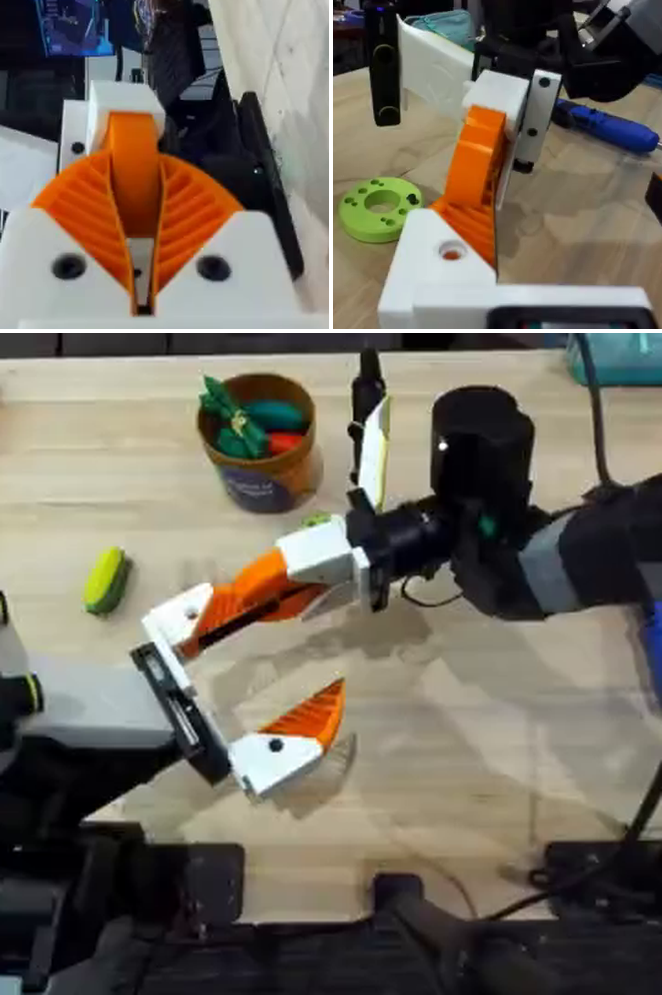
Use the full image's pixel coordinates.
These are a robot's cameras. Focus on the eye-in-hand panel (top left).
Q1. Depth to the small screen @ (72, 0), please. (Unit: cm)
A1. Roughly 179.7 cm

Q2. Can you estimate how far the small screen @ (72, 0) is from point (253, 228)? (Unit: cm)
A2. Roughly 184.8 cm

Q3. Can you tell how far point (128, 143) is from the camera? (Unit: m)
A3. Roughly 0.165 m

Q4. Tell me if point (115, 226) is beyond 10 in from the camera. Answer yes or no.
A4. No

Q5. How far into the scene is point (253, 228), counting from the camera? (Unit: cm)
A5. Roughly 13.1 cm

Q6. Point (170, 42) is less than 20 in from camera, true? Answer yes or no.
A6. No

